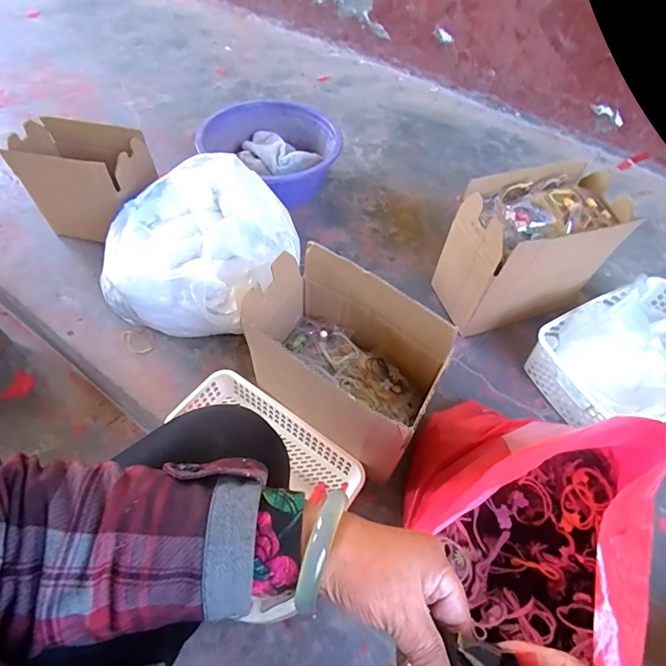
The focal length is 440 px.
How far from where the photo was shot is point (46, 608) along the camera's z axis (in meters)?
0.248

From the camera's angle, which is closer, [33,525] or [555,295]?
[33,525]

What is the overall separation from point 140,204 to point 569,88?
1.060m

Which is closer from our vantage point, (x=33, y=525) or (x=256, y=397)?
(x=33, y=525)

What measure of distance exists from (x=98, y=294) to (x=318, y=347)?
441mm

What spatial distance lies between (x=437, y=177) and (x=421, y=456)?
676 millimetres

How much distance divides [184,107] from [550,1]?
2.944 feet

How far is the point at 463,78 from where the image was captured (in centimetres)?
122.9

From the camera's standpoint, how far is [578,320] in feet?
2.211

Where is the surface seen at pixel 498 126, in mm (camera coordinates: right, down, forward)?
(464, -578, 1232)

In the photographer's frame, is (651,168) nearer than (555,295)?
No

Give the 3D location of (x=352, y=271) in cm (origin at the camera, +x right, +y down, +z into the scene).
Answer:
(2.5, -7.8, 56.5)

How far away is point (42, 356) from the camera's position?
0.905 m

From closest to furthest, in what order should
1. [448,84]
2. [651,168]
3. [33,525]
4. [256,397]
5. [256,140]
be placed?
[33,525]
[256,397]
[256,140]
[651,168]
[448,84]

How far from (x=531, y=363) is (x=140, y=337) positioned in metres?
0.640

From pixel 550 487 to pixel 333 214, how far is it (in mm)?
644

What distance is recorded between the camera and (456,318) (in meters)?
0.750

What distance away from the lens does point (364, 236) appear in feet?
2.987

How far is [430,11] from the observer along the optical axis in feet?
3.905

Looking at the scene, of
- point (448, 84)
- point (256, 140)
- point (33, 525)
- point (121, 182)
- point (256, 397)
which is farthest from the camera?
point (448, 84)

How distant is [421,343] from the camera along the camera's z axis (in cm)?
57.6

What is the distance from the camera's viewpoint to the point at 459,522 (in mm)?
508

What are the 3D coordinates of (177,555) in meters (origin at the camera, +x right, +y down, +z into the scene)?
(-0.092, 0.131, 0.261)
